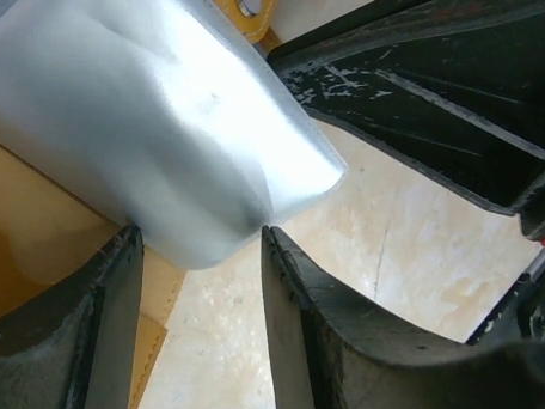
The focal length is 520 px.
Find the depth of the point at x=92, y=157. 4.9 in
Depth of the point at x=393, y=187 from the viewer? 9.5 in
I'm wondering how far the point at x=178, y=276 is from the point at x=393, y=187. 4.6 in
What is the true 3D distance from the point at x=36, y=225 to the point at x=251, y=80? 2.6 in
Camera-to-point at x=178, y=276 range? 6.6 in
